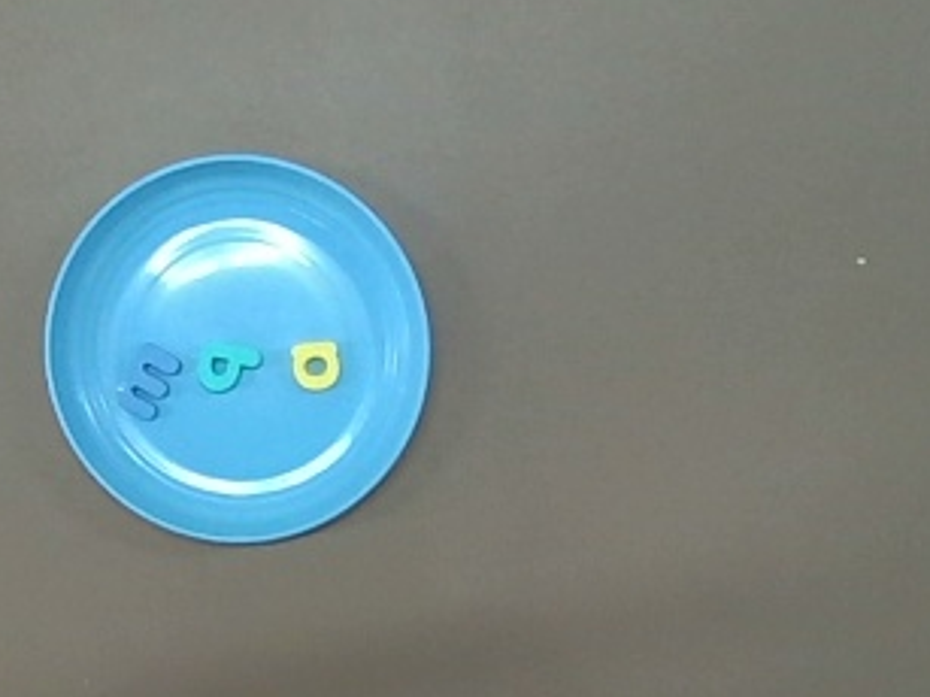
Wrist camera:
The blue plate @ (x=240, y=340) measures 197 mm across.
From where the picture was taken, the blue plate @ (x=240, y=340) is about 621 mm away.
